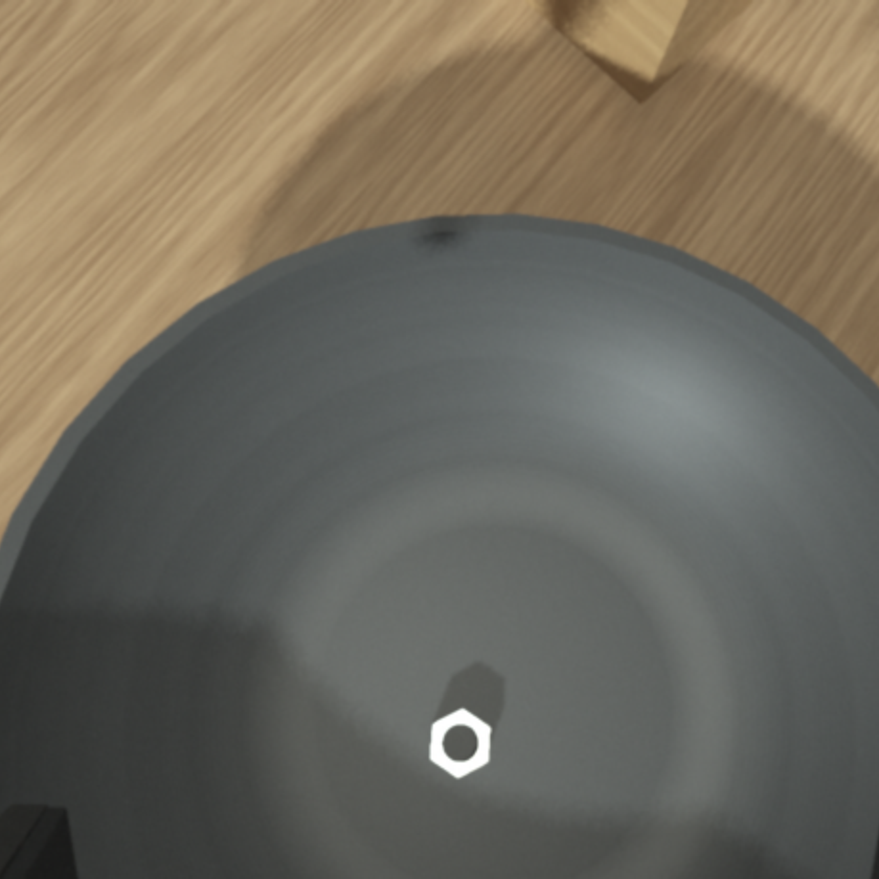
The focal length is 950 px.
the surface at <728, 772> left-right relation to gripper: right
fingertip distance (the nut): 8.4 centimeters
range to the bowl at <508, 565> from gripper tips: 9.8 centimeters
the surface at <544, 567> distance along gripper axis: 9.6 centimeters
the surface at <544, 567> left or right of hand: right
